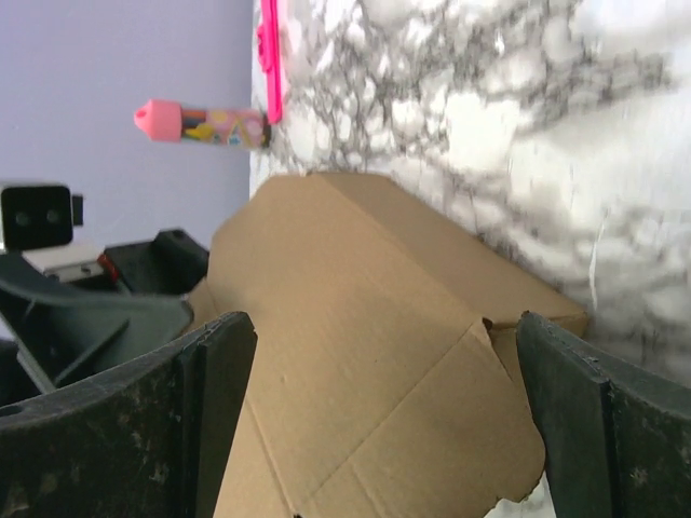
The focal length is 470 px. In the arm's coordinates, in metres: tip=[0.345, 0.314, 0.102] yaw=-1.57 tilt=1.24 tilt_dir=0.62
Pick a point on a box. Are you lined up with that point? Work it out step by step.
Box: pixel (385, 431)
Going straight down, the gripper lands at: (458, 315)
Offset right in the image ~ -0.002 m
Offset up in the image ~ -0.036 m
Image right, in the arm's axes = (cos(yaw), sin(yaw)) = (cos(-1.57), sin(-1.57)) = (0.001, -1.000)
Image up, in the arm's axes = (-sin(yaw), cos(yaw)) = (1.000, 0.001)
Move = offset right * image right + offset up * image up = -0.002 * (0.001, -1.000) + (-0.036) * (1.000, 0.001) = (-0.036, 0.002) m
Target = tip + move = (0.345, 0.314) + (-0.036, 0.002) = (0.309, 0.316) m
Distance to move = sqrt((-0.036)**2 + 0.002**2) = 0.036 m
Lined up (within 0.02 m)? 0.036 >= 0.02, so no
